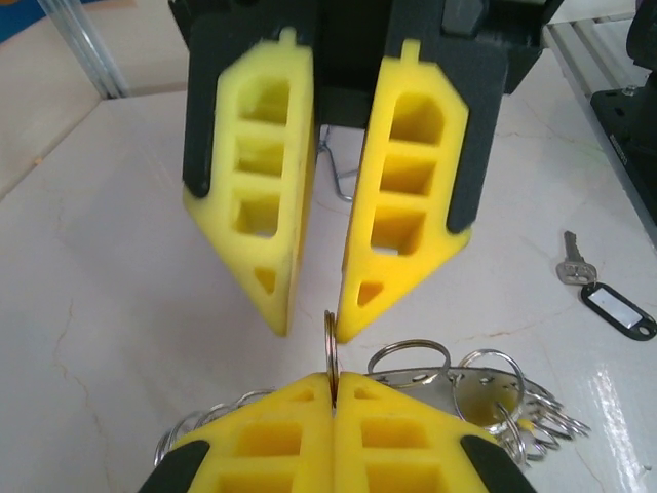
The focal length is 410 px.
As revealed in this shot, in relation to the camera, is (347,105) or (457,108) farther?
(347,105)

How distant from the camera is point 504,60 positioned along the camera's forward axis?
8.2 centimetres

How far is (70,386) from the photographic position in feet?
1.011

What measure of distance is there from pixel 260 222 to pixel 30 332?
0.369 m

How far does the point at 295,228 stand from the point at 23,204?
56.3cm

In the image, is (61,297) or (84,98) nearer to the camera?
(61,297)

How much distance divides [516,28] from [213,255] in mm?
322

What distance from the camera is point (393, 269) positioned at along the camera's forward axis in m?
0.087

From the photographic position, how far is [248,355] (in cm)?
29.8

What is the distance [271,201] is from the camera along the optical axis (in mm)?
88

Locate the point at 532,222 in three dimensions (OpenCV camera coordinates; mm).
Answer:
(169, -20, 333)

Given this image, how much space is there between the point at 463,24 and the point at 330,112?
61 millimetres

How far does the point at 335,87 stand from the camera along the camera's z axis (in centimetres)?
12.4

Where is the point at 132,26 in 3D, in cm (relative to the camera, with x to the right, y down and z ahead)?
(-32.6, -36.5, 66.4)

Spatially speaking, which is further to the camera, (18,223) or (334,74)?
(18,223)

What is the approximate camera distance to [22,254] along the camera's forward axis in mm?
435

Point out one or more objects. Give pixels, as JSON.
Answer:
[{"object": "keyring", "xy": [330, 347]}]

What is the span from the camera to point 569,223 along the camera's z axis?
326 millimetres
